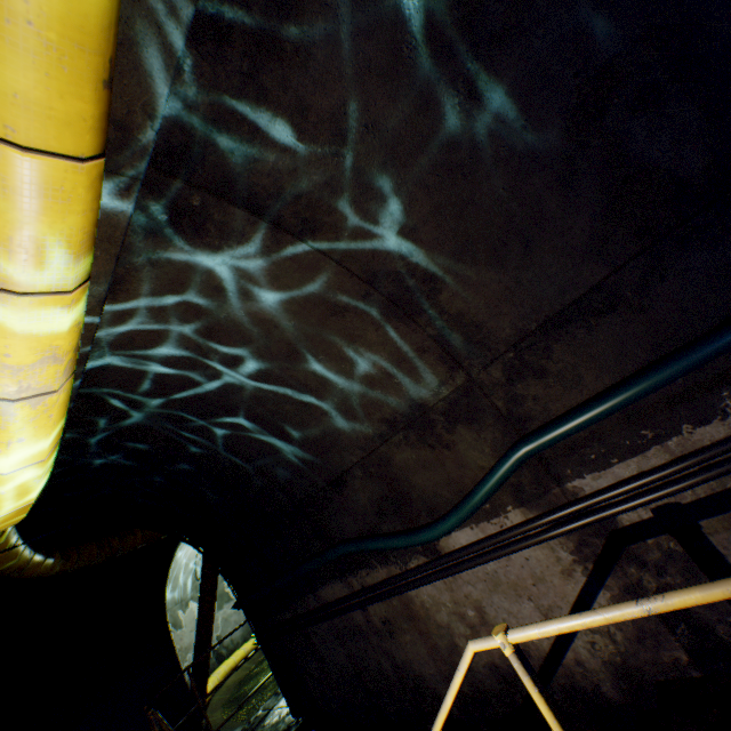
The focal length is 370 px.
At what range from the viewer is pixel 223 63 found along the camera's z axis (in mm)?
1613

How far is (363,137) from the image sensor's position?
6.51 feet

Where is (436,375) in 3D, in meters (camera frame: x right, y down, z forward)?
(0.56, 0.08, 2.84)

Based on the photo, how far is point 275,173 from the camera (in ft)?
6.72

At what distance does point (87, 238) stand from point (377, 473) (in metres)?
2.81

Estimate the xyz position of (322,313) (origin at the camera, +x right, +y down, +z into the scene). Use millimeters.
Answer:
(-327, -397, 2791)

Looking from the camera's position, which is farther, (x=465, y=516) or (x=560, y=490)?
(x=465, y=516)

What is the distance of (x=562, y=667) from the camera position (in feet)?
8.91

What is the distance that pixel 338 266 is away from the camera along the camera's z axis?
2.53 m

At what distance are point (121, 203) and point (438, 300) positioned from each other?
1.91 metres

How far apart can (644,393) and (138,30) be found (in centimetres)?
289

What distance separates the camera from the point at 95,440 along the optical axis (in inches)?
143

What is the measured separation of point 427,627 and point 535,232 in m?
3.50

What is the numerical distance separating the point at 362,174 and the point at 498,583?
10.4 feet

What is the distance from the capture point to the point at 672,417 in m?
2.13

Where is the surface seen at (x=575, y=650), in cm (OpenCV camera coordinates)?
(152, 206, 265)

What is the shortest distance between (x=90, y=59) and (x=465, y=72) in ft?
5.27

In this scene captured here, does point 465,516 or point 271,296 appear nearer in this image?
point 271,296

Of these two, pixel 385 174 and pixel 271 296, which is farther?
pixel 271 296

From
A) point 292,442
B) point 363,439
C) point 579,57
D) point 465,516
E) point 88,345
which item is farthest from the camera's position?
point 292,442

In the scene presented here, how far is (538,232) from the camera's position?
7.19ft

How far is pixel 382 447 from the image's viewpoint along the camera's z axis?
3.33 meters

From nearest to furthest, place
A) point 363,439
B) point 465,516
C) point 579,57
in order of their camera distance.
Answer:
1. point 579,57
2. point 465,516
3. point 363,439
